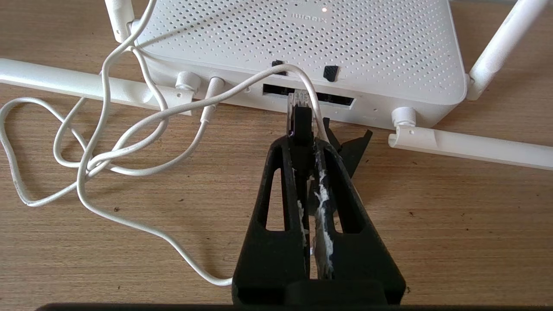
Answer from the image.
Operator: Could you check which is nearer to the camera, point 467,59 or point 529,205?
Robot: Point 529,205.
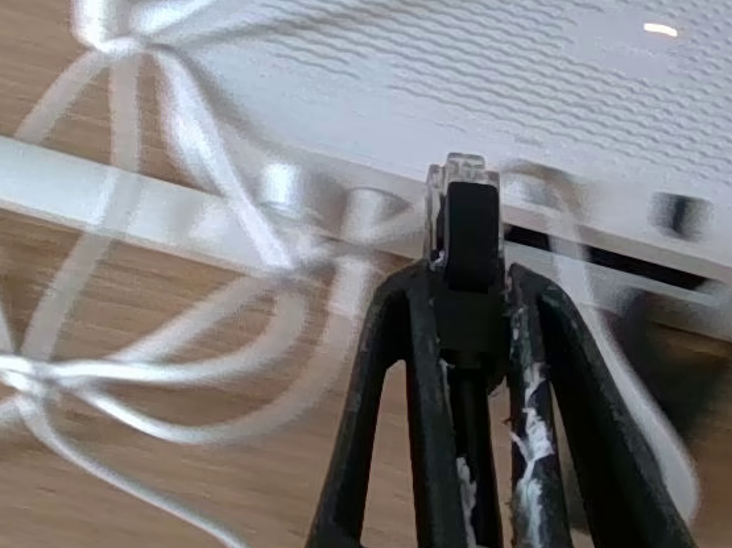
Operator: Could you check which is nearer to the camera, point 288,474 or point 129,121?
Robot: Point 288,474.
